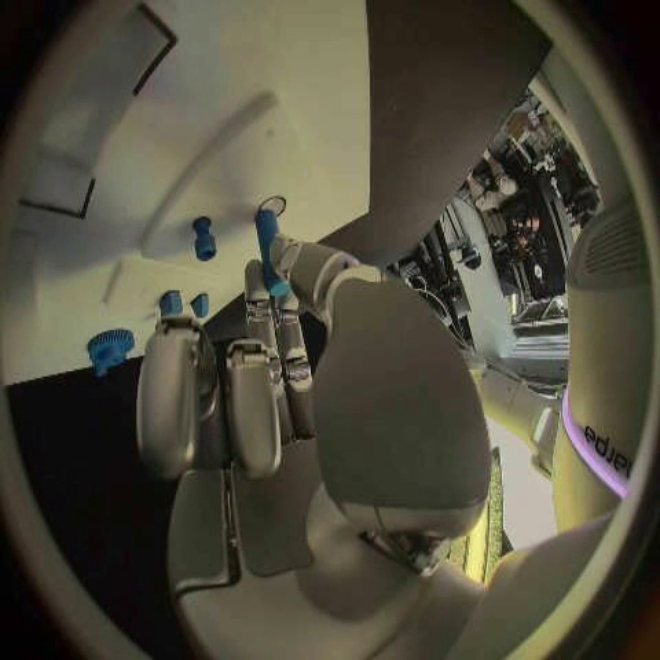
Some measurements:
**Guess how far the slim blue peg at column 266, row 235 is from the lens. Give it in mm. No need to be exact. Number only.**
126

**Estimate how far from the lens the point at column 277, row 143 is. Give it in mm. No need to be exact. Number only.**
80

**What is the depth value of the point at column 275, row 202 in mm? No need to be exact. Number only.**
120

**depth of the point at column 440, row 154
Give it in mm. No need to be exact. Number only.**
142

